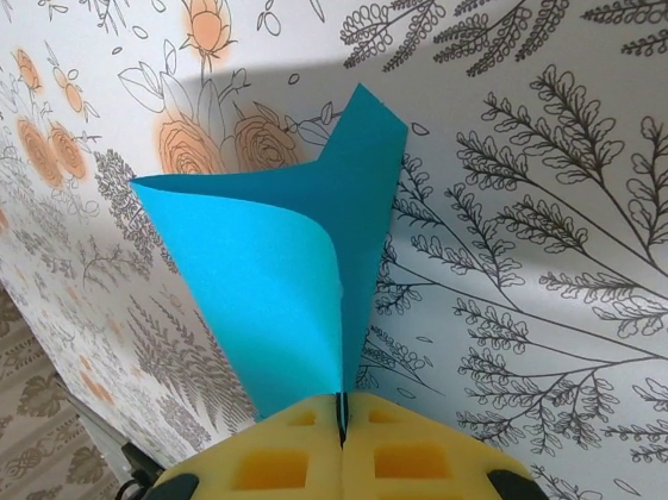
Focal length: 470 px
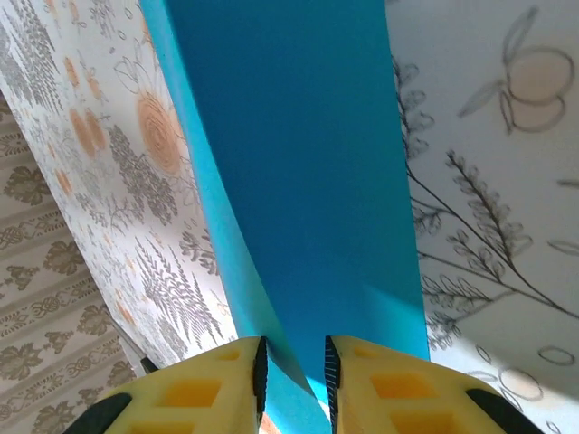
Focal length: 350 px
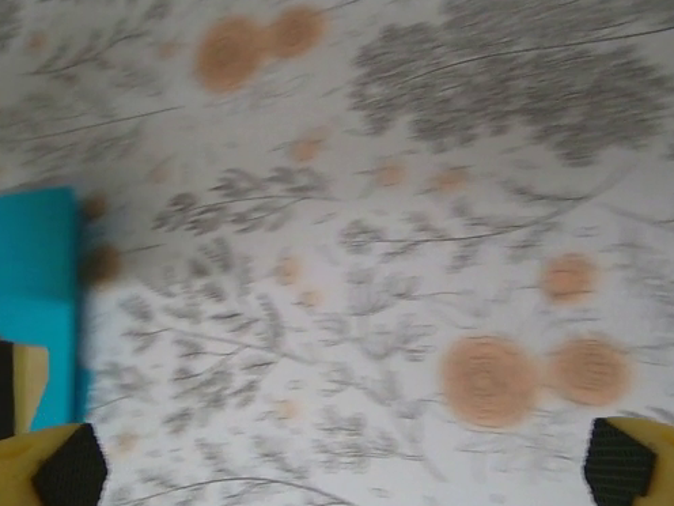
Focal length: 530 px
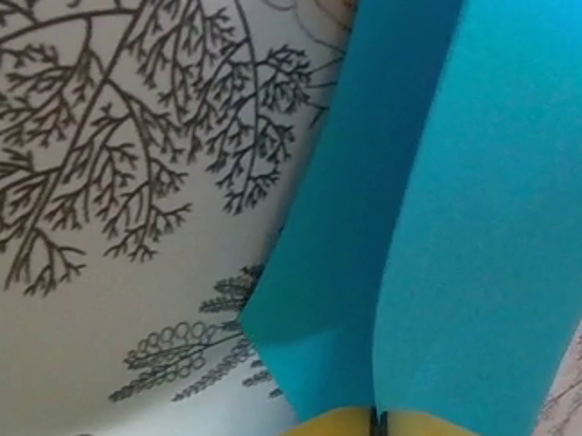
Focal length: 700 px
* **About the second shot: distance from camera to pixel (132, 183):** 23.8 centimeters.
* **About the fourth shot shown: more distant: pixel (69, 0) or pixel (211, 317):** Pixel (211, 317).
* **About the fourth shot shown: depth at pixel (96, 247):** 8.6 centimeters.
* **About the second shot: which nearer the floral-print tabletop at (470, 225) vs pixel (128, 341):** The floral-print tabletop at (470, 225).
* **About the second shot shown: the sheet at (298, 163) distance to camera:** 7.5 centimeters.
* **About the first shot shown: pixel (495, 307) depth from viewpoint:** 11.0 centimeters.
